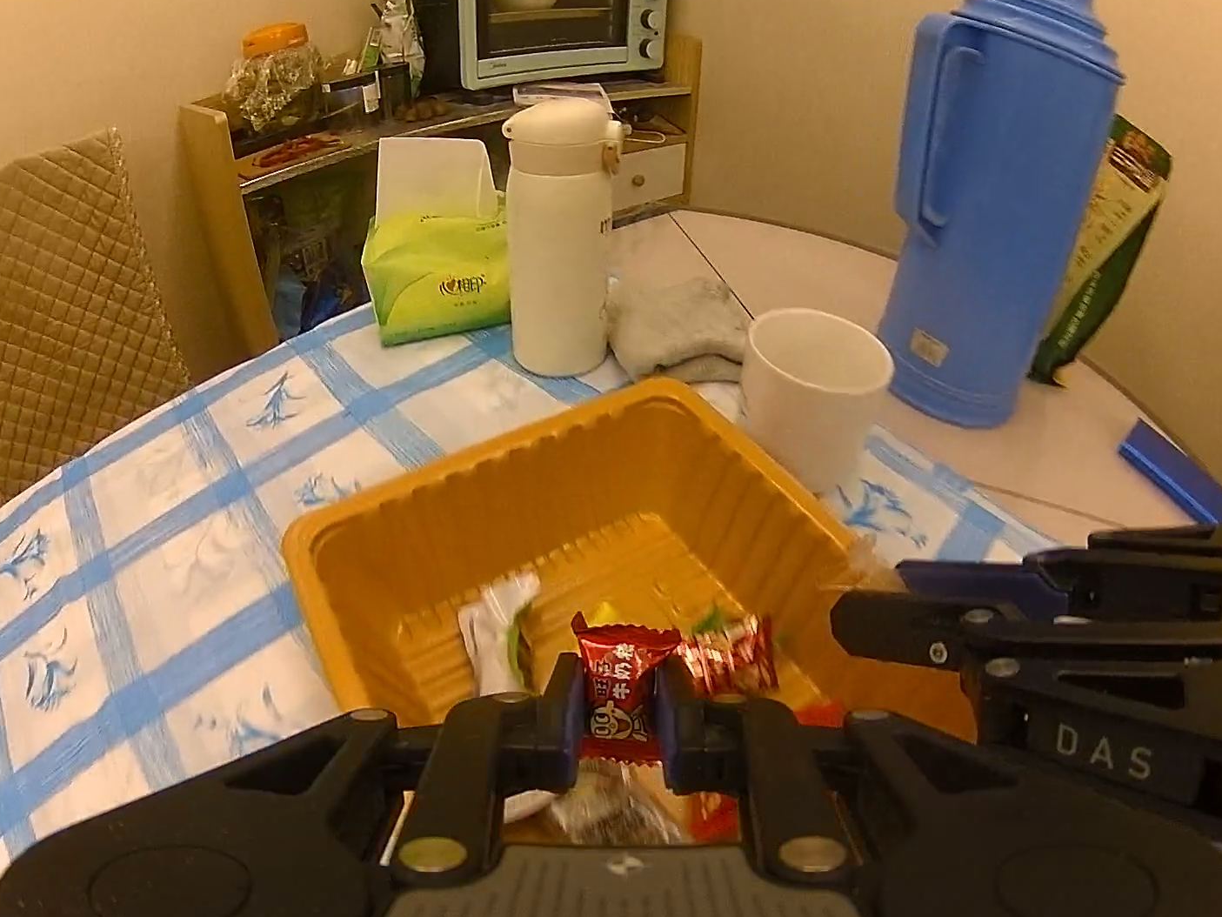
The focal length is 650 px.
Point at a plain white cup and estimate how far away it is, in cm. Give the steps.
Pixel: (821, 354)
Endpoints: (742, 370), (873, 423)
Size in pixels = sqrt((873 - 742)**2 + (423 - 370)**2) = 141 px
Physical size ~ 7.7 cm
Depth = focal length * physical size / size in pixels = 650 * 7.7 / 141 = 35.5 cm
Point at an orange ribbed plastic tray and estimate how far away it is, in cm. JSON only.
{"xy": [637, 499], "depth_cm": 35.3}
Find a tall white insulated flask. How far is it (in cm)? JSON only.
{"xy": [564, 142], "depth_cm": 32.9}
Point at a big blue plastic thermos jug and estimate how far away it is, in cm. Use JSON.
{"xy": [1014, 79], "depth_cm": 27.0}
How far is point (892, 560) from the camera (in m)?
0.340
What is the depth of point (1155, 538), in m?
0.139
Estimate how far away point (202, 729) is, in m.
0.252
